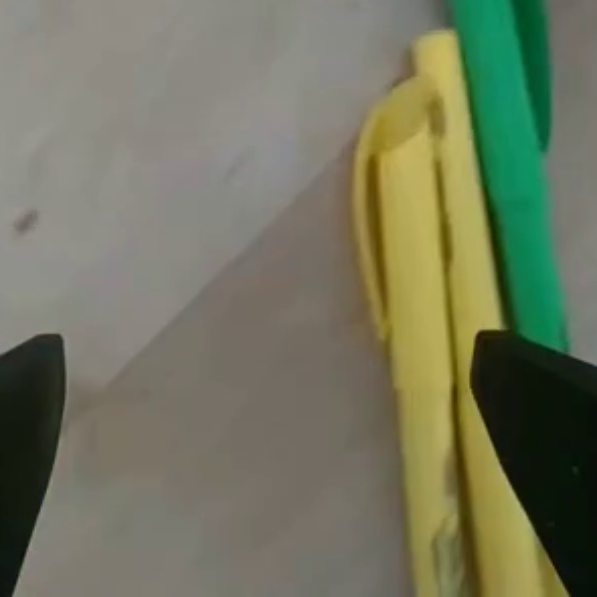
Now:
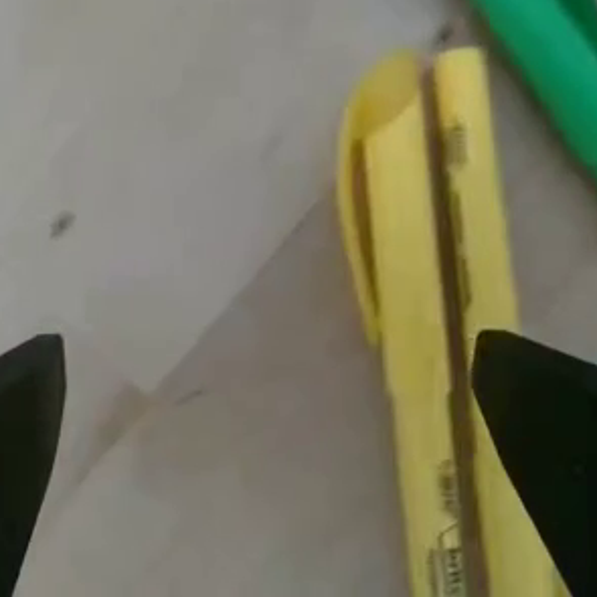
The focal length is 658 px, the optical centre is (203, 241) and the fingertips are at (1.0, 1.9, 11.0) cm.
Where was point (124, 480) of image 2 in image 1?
[87, 475]
